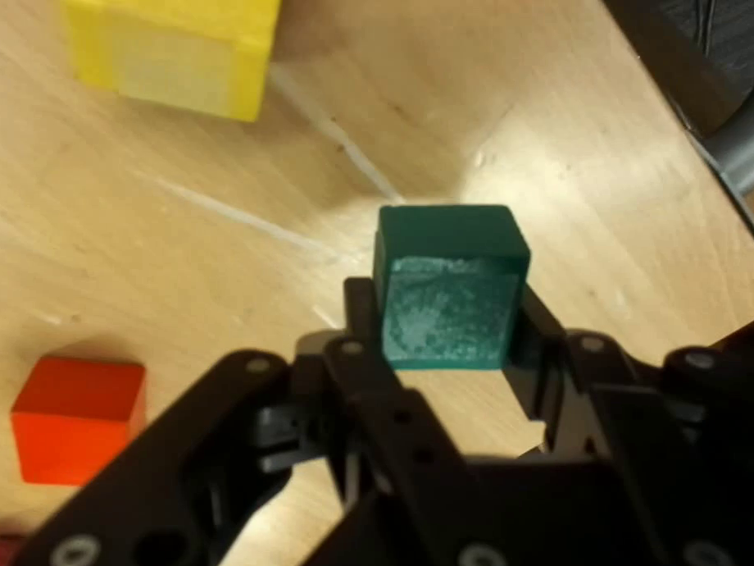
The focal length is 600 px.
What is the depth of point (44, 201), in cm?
17.6
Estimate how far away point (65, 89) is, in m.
0.157
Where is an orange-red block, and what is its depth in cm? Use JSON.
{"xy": [78, 411], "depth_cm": 19.4}
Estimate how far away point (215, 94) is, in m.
0.126
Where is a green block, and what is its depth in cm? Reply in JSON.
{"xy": [453, 255], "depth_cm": 12.9}
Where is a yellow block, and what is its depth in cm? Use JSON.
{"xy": [176, 52], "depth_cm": 11.9}
